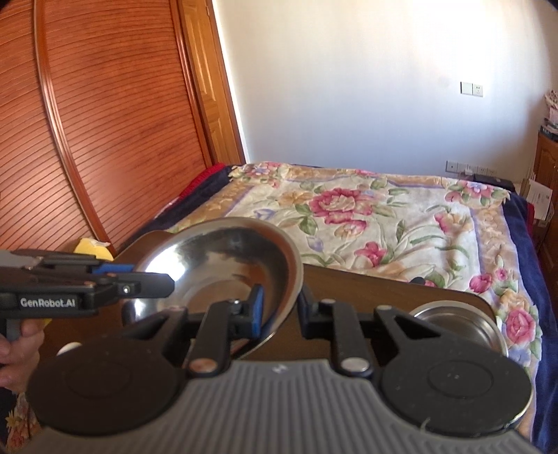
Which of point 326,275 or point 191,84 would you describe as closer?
point 326,275

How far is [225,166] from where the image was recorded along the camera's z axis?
1.366 metres

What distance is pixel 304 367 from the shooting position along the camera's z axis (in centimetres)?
5.4

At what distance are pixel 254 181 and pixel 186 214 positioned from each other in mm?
390

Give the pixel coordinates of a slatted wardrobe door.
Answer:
(104, 122)

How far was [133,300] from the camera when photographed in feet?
0.509

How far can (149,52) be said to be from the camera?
0.824m

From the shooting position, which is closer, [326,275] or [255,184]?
[326,275]

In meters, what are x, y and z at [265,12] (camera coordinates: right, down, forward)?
(-0.116, -1.695, 1.485)

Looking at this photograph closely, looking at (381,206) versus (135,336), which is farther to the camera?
(381,206)

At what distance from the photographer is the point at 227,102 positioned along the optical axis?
6.627ft

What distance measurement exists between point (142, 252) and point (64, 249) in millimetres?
476

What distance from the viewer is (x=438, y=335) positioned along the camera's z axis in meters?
0.064

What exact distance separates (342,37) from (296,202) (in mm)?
1320

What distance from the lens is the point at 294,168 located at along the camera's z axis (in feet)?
4.548

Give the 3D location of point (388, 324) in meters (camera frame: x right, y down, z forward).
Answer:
(0.036, 0.031, 0.076)

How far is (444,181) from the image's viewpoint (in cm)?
99.8

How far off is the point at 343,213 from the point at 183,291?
84.8cm
